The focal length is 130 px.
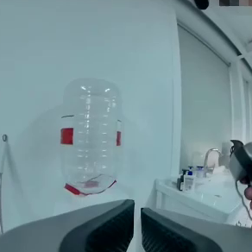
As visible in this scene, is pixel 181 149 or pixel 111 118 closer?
pixel 111 118

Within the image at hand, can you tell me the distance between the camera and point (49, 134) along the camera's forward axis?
61.0 cm

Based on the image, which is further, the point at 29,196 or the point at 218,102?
the point at 218,102

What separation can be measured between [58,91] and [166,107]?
711 mm

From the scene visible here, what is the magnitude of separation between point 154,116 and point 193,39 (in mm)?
1448

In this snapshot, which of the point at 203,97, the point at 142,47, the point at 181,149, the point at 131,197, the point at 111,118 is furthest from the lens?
the point at 203,97

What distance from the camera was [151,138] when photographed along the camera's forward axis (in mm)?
853

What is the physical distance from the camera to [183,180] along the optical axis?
71.4cm

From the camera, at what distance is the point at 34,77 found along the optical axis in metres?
0.603

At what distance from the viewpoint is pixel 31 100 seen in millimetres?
589

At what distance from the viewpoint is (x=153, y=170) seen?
0.838m

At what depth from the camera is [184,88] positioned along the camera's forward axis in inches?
49.74

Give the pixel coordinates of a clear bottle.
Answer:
(91, 132)

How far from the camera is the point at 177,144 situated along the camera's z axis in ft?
3.117

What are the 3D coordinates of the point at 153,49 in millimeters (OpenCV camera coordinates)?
(204, -600, 943)

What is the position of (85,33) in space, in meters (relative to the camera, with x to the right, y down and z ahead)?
(-0.257, -0.581, 0.735)

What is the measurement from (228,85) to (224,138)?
39.27 inches

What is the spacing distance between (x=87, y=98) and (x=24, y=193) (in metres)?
0.565
